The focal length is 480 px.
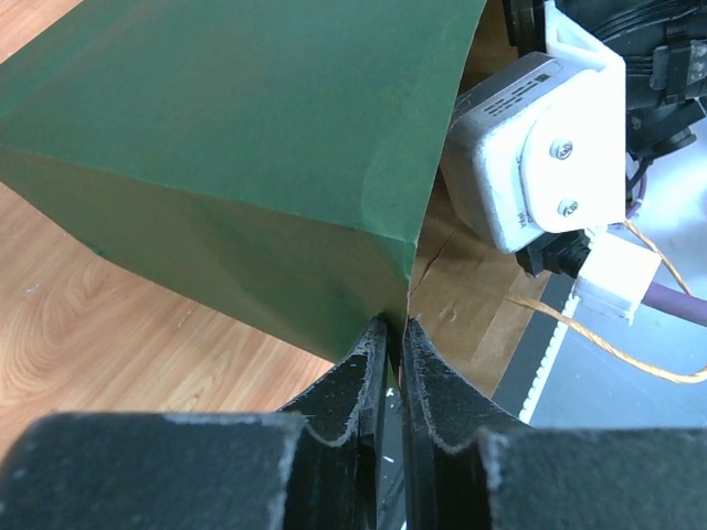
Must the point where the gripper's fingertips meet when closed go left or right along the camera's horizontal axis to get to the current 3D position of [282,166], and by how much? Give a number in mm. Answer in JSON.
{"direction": "left", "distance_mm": 32}

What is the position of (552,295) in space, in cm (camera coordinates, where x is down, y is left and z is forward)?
(2.9, -19.3, 44.6)

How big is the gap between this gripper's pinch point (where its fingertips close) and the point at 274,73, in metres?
0.091

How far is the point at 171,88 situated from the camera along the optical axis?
179 millimetres

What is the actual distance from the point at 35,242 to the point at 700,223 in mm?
686

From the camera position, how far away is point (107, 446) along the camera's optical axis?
0.113 ft

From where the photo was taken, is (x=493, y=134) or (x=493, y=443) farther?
(x=493, y=134)

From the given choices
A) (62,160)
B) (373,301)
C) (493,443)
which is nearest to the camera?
(493,443)

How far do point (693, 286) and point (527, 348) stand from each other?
274mm

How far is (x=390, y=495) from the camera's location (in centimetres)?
10.4

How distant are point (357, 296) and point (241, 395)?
0.733ft

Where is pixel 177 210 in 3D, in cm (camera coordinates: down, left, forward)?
(-1.8, 5.8, 16.5)

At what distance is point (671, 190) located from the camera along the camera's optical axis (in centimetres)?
55.8

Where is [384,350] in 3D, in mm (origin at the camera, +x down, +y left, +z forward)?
(20, -8, 111)

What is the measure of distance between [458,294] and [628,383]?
0.352 metres

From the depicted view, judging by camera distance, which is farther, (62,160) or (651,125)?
(651,125)

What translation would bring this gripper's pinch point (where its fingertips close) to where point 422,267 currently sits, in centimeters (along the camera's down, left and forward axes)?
(-1.8, -2.1, 8.1)

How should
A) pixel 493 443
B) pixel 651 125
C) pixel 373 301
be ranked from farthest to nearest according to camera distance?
pixel 651 125
pixel 373 301
pixel 493 443

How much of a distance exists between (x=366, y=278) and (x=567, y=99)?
68 millimetres

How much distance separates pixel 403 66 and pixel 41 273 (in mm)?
277

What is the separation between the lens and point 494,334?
20.7cm

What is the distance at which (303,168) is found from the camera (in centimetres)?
13.1

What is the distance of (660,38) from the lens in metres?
0.157

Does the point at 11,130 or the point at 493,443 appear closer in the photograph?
the point at 493,443

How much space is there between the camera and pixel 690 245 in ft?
1.797

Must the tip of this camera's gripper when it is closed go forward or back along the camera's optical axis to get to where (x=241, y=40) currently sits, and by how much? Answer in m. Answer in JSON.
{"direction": "forward", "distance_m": 0.030}

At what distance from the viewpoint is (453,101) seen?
0.405ft
